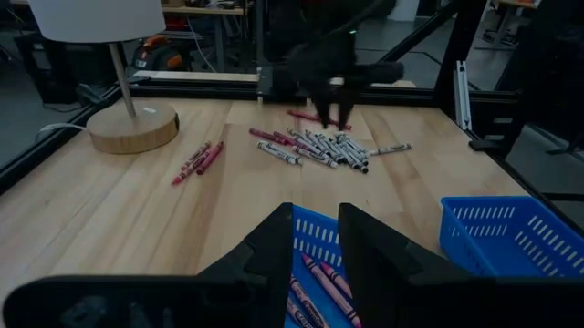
| TCP correction for the blue tray located at (505,238) | Right: 240 millimeters / down: 142 millimeters. |
| lateral move to align with the pink crayon located at (335,295) | Right: 28 millimeters. |
| forward reach from the fingertips to the blue tray located at (505,238) | 201 millimeters. |
| end effector approach distance the pink crayon located at (335,295) | 119 millimeters. |
